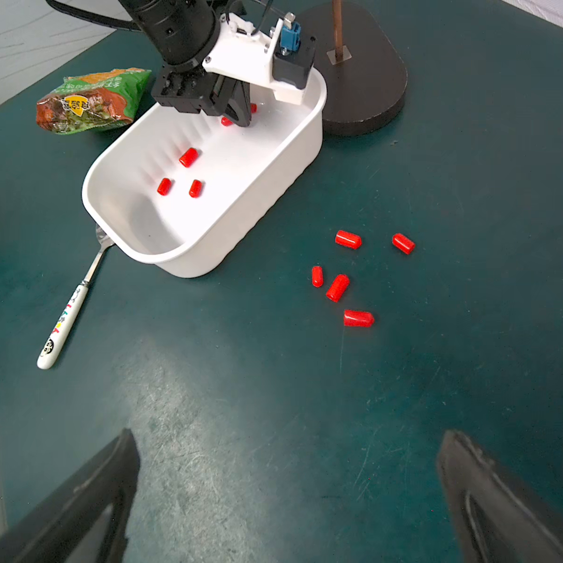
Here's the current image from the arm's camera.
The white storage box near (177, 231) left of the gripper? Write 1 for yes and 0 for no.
1

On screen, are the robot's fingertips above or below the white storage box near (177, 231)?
below

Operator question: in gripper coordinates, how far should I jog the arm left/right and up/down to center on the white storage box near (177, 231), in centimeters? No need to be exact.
left by 12 cm, then down by 3 cm

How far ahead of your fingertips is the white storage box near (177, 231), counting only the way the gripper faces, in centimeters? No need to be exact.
roughly 28 cm

